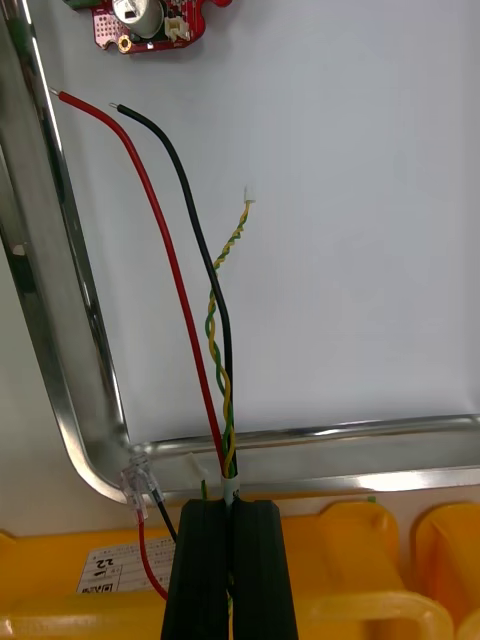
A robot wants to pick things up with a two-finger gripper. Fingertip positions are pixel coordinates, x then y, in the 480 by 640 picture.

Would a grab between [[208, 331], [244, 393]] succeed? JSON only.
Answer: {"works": true}

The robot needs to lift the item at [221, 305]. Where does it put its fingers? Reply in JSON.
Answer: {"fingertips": [[187, 362], [259, 351]]}

